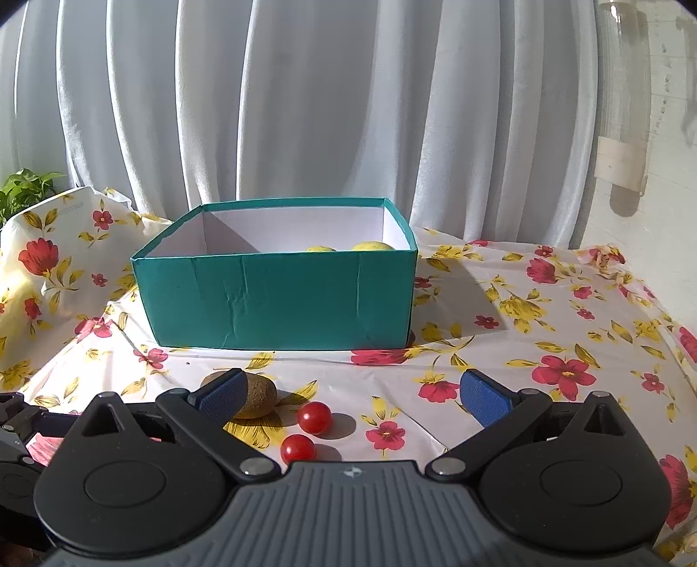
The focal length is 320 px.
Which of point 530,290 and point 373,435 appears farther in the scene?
point 530,290

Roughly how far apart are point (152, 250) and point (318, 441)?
10.60 inches

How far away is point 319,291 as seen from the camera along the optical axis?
0.294 m

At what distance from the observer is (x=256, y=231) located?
0.471 metres

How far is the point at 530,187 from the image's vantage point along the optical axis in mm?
589

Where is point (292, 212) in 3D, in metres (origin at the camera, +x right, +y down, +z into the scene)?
(-0.089, -0.119, 0.460)

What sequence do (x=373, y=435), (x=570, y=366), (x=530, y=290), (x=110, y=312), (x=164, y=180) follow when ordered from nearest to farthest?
(x=373, y=435) → (x=570, y=366) → (x=110, y=312) → (x=530, y=290) → (x=164, y=180)

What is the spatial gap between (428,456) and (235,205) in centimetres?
41.3

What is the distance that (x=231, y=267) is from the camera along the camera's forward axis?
0.904ft

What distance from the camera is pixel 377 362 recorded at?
1.025ft

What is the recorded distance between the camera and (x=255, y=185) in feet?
1.846

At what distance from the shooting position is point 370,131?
0.539 meters

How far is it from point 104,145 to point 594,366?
3.130ft

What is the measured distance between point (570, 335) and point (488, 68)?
468 mm

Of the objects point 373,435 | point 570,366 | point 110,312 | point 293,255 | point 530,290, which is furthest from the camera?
point 530,290

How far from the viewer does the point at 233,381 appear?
0.355 ft

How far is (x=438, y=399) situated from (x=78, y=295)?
52.8 cm

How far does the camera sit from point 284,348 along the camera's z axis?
1.071 ft

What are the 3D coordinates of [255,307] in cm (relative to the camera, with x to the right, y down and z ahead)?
(-9.3, 1.3, 29.9)

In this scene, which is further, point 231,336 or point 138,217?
point 138,217

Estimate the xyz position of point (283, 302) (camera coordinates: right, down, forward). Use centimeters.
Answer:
(-6.4, 0.8, 29.8)

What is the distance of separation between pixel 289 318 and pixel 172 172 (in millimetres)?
493
